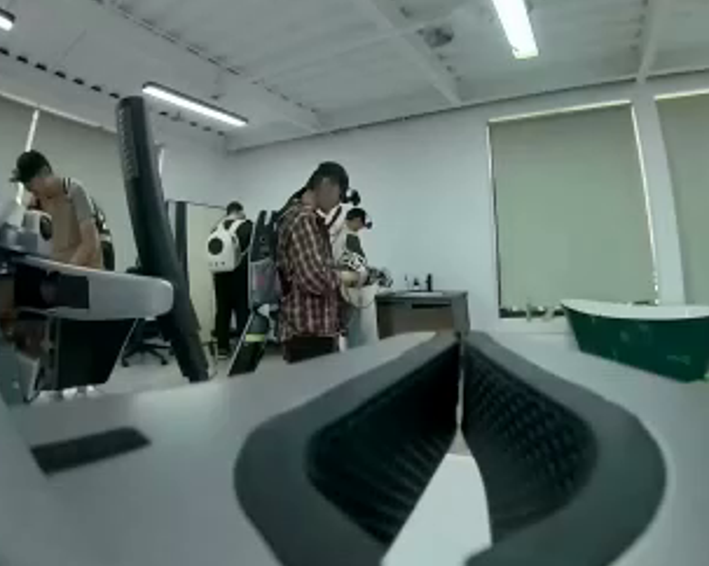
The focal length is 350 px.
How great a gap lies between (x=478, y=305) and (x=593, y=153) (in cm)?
192.2

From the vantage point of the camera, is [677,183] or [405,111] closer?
[677,183]

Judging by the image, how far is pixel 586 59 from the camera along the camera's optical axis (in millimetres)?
2282

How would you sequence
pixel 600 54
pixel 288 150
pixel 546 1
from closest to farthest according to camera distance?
pixel 546 1 < pixel 600 54 < pixel 288 150

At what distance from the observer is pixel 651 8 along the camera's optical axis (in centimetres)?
134.9

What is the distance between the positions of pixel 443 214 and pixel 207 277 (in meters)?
3.067

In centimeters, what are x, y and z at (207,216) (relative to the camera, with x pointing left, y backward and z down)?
(195.5, -468.9, -77.7)

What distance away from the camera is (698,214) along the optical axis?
7.237ft

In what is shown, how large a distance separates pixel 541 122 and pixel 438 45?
5.702 feet

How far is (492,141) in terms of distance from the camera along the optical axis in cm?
326.3

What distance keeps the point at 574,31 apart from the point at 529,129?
1197 millimetres

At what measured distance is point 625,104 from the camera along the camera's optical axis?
241.4 cm

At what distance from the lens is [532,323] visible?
3.240 metres

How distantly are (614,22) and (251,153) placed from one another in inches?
188.80

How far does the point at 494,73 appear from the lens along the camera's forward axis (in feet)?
9.018

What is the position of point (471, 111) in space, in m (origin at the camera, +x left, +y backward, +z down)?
(-1.189, -3.246, -1.775)

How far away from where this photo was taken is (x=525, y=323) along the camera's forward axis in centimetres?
328.6

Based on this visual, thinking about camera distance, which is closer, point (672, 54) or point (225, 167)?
point (672, 54)

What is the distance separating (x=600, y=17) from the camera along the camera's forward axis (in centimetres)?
167.1

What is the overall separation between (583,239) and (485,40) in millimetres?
2110

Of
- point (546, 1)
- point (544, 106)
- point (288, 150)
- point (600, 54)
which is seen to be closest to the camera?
point (546, 1)

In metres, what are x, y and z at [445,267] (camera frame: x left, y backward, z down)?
(-0.917, -3.594, -0.130)

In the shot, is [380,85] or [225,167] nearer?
[380,85]
